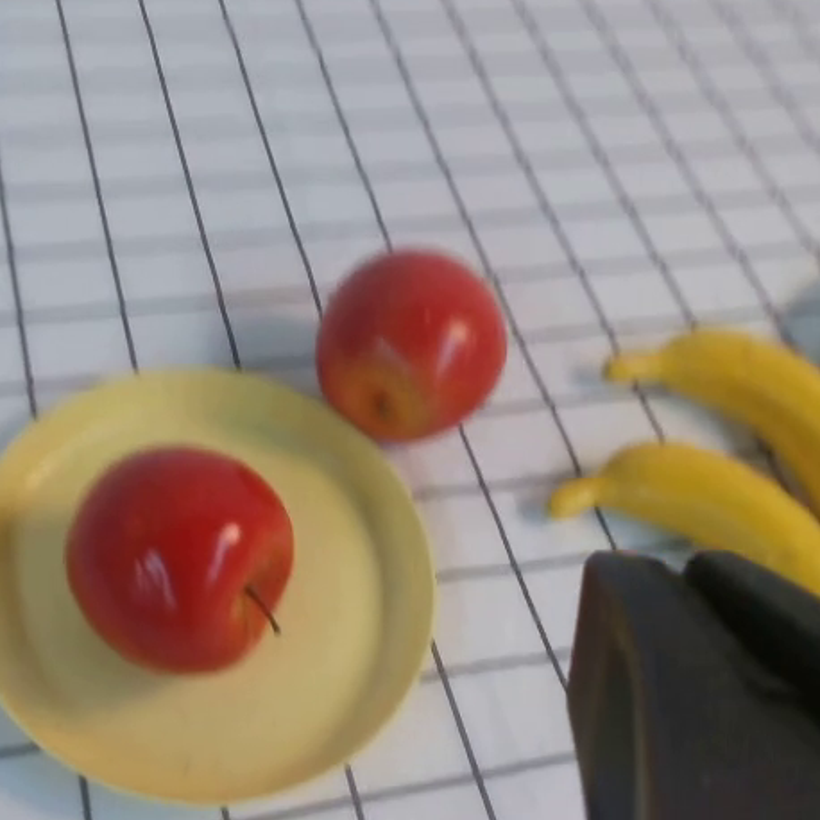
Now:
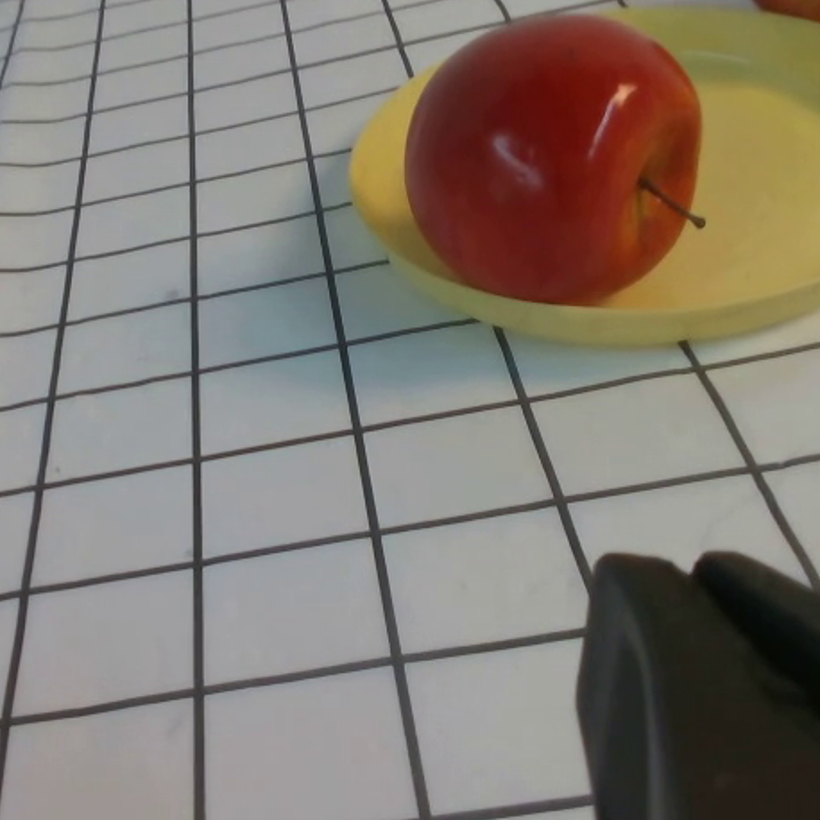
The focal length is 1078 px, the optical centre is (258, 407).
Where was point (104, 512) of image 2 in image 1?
out of view
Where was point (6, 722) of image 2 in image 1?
out of view
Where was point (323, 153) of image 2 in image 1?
out of view
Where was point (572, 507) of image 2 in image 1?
out of view
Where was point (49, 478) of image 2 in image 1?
out of view
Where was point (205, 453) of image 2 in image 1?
out of view
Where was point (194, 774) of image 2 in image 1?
out of view
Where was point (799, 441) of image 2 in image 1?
out of view
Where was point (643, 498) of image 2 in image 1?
out of view
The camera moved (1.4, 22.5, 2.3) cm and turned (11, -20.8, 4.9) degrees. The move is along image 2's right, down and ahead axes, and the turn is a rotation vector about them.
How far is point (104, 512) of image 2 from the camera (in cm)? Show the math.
Same point in image 1: out of view, so can't triangulate
Estimated depth ≈ 31.3 cm
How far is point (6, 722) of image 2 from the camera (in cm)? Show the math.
Same point in image 1: out of view, so can't triangulate
Estimated depth ≈ 26.8 cm
